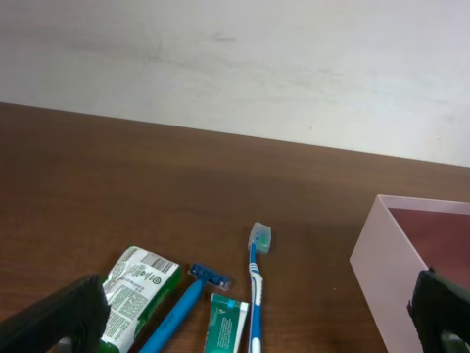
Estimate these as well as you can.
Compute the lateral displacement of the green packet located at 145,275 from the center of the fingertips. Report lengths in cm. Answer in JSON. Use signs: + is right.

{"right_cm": -9.6}

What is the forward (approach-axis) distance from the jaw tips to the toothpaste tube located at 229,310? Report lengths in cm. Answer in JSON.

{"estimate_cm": 12.3}

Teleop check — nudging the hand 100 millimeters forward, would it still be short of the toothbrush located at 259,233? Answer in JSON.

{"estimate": true}

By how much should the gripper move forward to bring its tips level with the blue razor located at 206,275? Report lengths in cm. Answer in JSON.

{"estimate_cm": 15.8}

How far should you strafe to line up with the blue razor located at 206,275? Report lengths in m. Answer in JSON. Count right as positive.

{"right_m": -0.053}

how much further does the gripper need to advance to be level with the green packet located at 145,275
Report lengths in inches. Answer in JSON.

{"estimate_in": 5.1}

